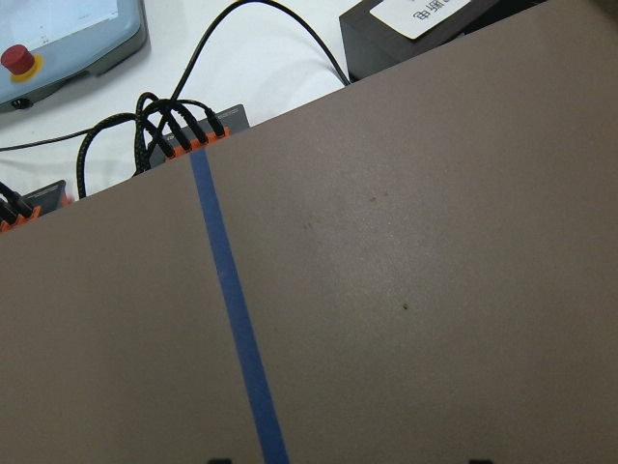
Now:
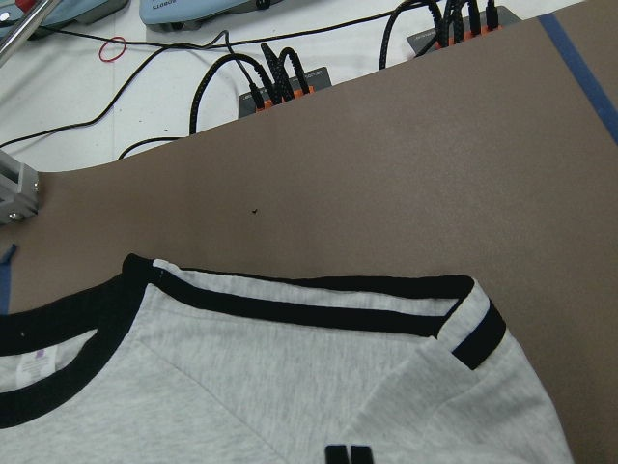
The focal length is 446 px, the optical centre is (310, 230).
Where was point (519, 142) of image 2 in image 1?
[136, 315]
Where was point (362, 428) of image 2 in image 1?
out of view
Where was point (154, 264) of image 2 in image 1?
out of view
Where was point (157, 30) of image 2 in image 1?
out of view
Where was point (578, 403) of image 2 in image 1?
out of view
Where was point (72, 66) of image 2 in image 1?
out of view
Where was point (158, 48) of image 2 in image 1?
out of view
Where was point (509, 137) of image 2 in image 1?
[128, 309]
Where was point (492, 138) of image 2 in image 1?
[113, 311]
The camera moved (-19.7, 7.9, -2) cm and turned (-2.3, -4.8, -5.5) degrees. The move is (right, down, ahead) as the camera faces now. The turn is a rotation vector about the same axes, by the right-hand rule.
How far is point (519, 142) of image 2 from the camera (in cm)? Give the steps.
In image 1: (136, 315)
Lens distortion: small
With the camera's turn undone = (136, 315) rotated by (2.3, 4.8, 5.5) degrees = (172, 280)
Disparity in x = 172 - 519 = -347 px
Pixels from centre = 172 - 310 = -138 px
Depth = (focal length · move right - pixels from centre · move ahead) / disparity = (446 · (-19.7) - (-138) · (-2)) / (-347) = (-8786.2 - 276) / (-347) = -9062.2 / (-347) = 26.1 cm
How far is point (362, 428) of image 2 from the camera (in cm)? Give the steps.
In image 1: out of view, so can't triangulate
Estimated depth ≈ 19.9 cm
